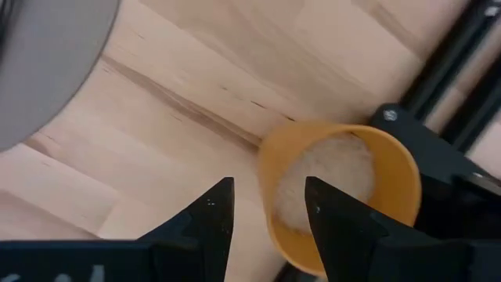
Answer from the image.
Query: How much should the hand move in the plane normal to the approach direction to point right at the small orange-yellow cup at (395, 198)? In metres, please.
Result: It's 0.087 metres to the right and 0.037 metres down in the gripper's frame.
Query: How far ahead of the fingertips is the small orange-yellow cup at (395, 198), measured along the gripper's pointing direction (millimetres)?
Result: The small orange-yellow cup at (395, 198): 47 millimetres.
